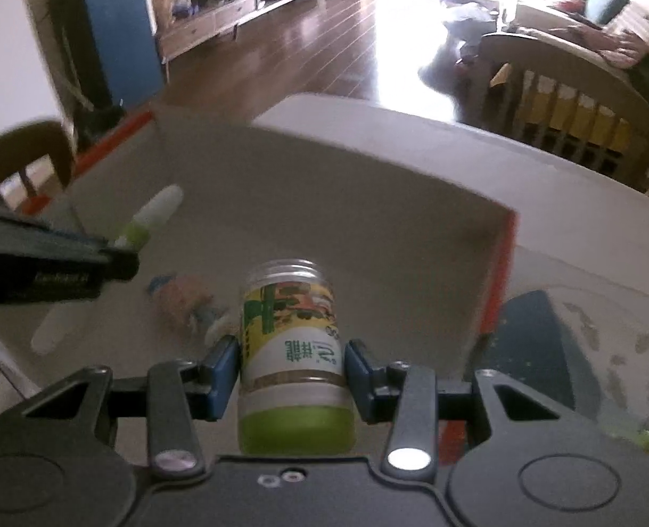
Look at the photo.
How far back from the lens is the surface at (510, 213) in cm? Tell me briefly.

Looks like 20.8 cm.

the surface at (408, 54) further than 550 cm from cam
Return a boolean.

False

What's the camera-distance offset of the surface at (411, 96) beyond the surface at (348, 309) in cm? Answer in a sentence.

The surface at (411, 96) is 180.0 cm farther back.

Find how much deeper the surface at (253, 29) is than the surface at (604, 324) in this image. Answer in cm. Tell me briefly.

Roughly 257.6 cm.

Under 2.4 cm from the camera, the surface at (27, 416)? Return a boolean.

False

